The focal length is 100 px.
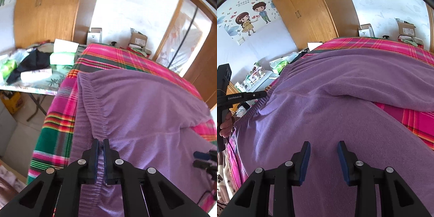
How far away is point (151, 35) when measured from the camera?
3.389 feet

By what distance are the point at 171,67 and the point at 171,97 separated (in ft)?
5.876

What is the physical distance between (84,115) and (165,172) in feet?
0.545

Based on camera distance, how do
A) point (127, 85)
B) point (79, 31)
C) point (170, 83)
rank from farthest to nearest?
1. point (79, 31)
2. point (170, 83)
3. point (127, 85)

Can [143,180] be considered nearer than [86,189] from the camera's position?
Yes

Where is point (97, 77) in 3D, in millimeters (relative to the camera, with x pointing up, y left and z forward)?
(68, 24, 215)

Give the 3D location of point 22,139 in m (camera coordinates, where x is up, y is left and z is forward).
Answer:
(-0.264, 0.761, 0.644)

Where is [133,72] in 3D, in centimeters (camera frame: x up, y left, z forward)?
(10.0, -7.0, 27.0)

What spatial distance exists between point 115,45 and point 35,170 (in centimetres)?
149.6

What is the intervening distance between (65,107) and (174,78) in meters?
0.537

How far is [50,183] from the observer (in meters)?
0.046

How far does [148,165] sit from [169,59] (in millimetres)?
1934

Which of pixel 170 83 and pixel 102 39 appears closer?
pixel 170 83

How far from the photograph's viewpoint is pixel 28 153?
0.602 meters

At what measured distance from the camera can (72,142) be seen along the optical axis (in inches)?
5.35

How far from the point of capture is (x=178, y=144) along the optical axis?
172 millimetres

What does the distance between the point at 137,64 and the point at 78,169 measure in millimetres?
401

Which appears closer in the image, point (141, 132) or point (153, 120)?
point (141, 132)

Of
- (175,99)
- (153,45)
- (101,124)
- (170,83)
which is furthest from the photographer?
(153,45)

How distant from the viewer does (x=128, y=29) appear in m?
1.026

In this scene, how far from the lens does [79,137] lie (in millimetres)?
132

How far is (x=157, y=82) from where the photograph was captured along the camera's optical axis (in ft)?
0.973

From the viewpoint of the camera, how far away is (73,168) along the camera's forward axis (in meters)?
0.064
